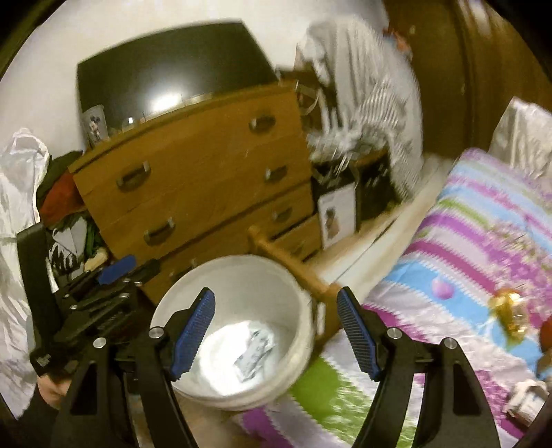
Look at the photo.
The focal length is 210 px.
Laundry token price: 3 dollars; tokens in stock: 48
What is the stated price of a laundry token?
3 dollars
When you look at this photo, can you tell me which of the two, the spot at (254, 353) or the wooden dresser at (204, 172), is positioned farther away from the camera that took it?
The wooden dresser.
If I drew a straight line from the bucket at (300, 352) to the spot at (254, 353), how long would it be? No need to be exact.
Roughly 0.17 meters.
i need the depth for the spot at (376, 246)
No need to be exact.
Roughly 1.04 meters.
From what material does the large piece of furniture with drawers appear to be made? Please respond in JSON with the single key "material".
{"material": "wood"}
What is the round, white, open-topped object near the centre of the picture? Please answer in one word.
Bin
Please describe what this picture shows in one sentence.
The picture shows a tilted view of a room in which a black gripper is positioned near a white bin, with a wooden dresser behind it and a colourful patterned fabric surface bearing several small items to the right.
